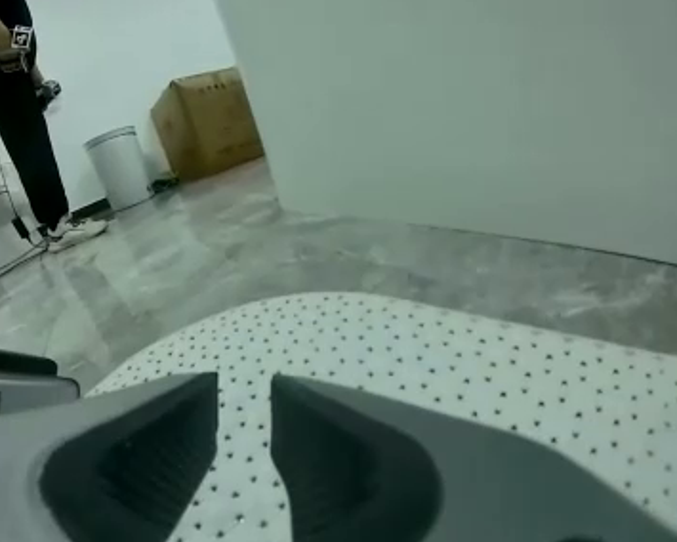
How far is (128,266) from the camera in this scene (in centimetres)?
48.2

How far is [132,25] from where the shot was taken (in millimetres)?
1457

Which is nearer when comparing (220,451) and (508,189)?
(220,451)

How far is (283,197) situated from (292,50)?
0.280 metres

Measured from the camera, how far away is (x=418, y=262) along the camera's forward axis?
318mm

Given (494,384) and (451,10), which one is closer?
(494,384)

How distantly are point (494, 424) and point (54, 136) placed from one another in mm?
2670

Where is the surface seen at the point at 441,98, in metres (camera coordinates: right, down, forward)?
(0.119, -0.177, 0.283)

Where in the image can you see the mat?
[569,382]

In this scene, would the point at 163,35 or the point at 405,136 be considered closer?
the point at 405,136

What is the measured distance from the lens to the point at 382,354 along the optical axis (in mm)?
214

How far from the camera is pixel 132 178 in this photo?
1319 millimetres

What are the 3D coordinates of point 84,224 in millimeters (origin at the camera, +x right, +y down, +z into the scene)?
(-1019, -174, 868)

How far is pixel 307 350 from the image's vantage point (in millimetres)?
228

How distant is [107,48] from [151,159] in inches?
40.67

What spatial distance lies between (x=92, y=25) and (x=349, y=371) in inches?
114.45

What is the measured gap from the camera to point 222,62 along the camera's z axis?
2.113 metres

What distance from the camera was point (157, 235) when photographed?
0.637 metres
